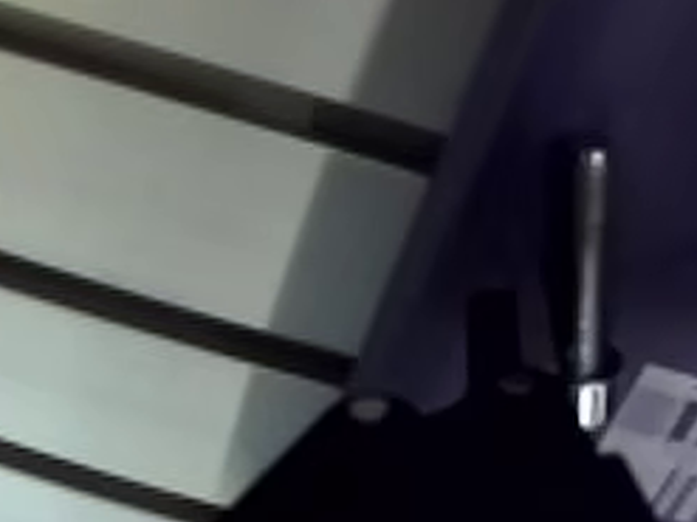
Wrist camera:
which is nearer, pixel (325, 193) or pixel (77, 441)
Answer:
Pixel (325, 193)
Need the closer of pixel (277, 43) and pixel (170, 402) to the camera.
Answer:
Pixel (277, 43)
I want to know how far pixel (165, 277) is from the camera.
Answer:
20.1 centimeters
In three-dimensional space, how far apart are pixel (396, 224) and pixel (77, 441)?
Answer:
8.8 centimeters
Guess how far pixel (396, 224) is from the lens.
Answer:
19.1 centimeters
